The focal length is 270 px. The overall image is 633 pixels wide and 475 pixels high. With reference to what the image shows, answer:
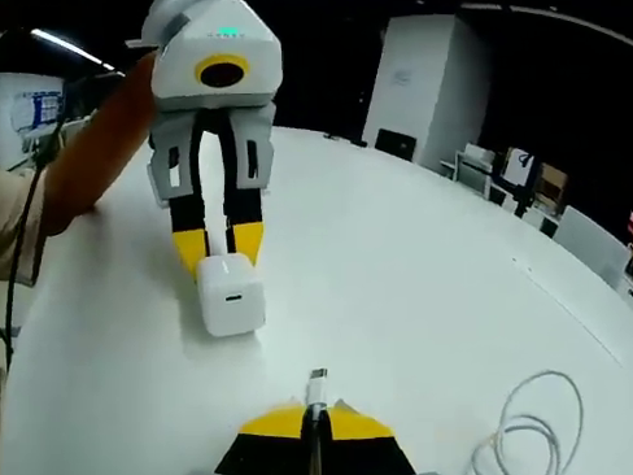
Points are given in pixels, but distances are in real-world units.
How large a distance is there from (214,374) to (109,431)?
6.8cm

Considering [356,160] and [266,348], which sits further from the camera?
[356,160]

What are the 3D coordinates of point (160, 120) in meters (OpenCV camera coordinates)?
(-0.101, -0.081, 0.148)

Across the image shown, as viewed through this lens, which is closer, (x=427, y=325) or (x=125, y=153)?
(x=427, y=325)

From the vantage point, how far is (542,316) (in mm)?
244

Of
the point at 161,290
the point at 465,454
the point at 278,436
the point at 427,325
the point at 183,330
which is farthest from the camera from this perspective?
the point at 427,325

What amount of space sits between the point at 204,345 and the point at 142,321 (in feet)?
0.157

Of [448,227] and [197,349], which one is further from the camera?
[448,227]

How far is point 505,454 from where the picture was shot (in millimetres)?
94

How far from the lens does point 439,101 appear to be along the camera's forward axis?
2.313 m

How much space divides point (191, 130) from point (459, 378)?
24.2 centimetres

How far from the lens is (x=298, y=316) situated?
181mm

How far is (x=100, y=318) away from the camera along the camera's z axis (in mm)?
134

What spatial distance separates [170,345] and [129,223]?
0.614 ft

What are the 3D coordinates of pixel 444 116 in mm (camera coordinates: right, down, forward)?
(1301, -1290, 2430)

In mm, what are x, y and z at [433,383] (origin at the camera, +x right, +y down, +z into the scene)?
(75, 90, 144)

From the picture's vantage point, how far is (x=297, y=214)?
34.7cm

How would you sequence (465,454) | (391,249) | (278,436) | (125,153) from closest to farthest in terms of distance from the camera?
(278,436)
(465,454)
(125,153)
(391,249)

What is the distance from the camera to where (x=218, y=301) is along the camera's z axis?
130mm

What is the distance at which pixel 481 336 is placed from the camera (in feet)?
0.635

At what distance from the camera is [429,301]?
227 millimetres

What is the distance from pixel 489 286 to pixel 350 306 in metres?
0.200

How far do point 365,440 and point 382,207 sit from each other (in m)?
0.413
